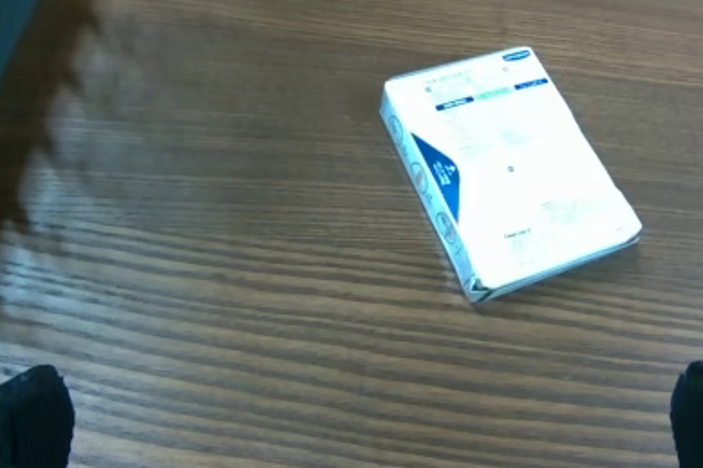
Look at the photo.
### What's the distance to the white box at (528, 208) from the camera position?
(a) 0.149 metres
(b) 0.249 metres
b

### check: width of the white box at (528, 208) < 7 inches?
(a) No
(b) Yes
b

